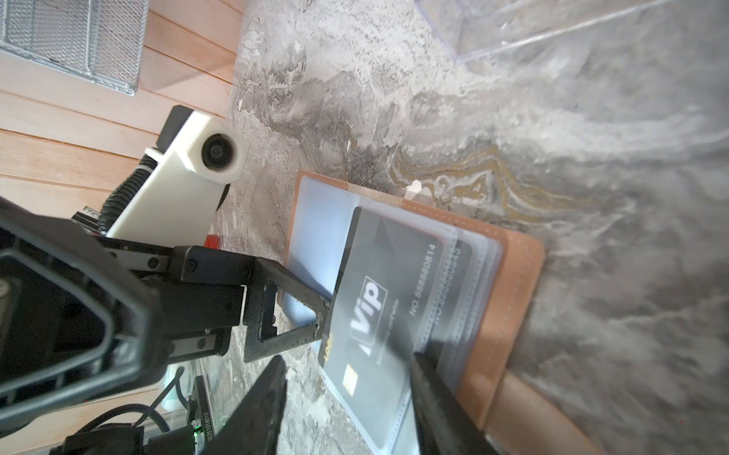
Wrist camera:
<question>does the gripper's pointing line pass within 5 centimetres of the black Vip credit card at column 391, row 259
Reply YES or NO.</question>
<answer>YES</answer>
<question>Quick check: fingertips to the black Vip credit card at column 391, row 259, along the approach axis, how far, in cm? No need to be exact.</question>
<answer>3</answer>
